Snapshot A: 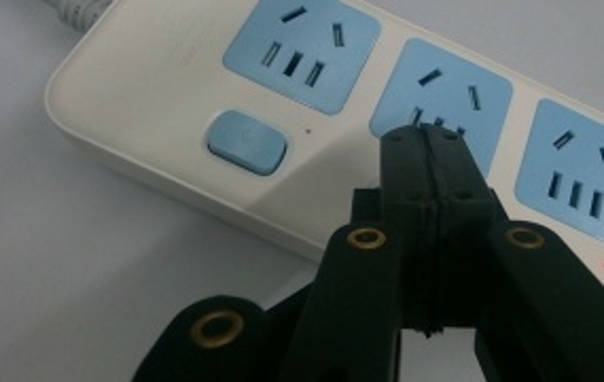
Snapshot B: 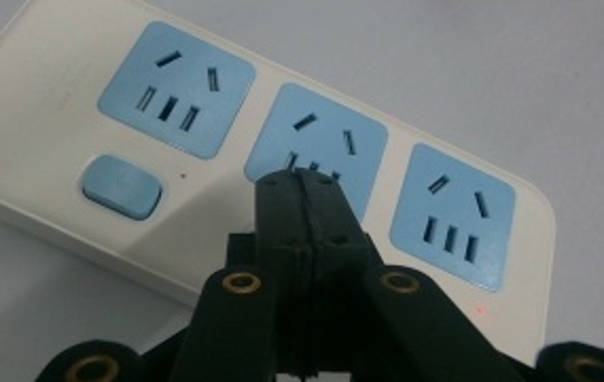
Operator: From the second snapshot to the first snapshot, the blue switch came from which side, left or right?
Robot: left
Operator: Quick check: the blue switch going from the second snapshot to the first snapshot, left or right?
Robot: right
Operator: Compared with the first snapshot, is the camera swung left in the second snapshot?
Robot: no
